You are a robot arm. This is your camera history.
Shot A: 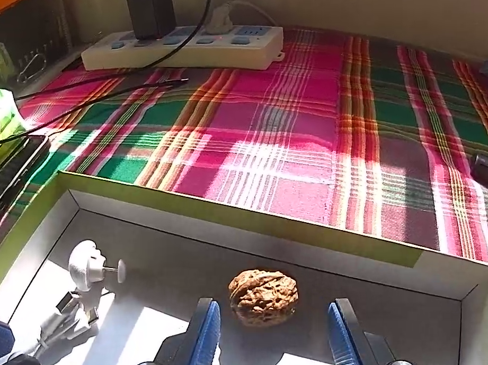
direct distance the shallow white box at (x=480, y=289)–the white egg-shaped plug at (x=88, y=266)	19 centimetres
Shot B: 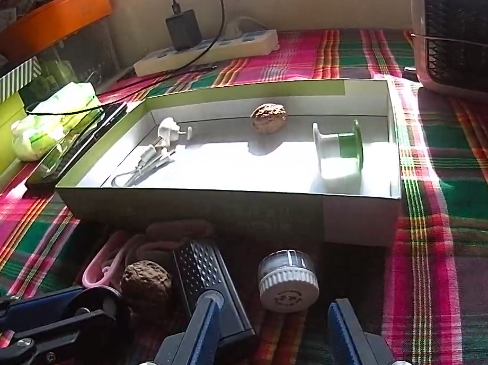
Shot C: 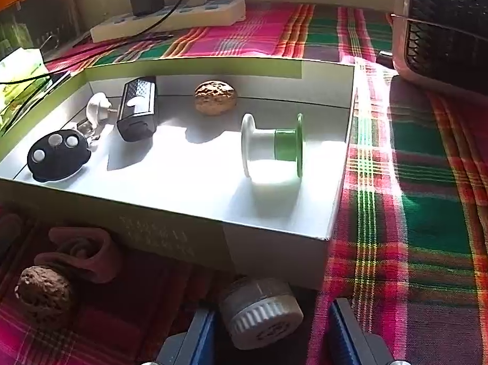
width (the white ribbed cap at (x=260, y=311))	3 centimetres
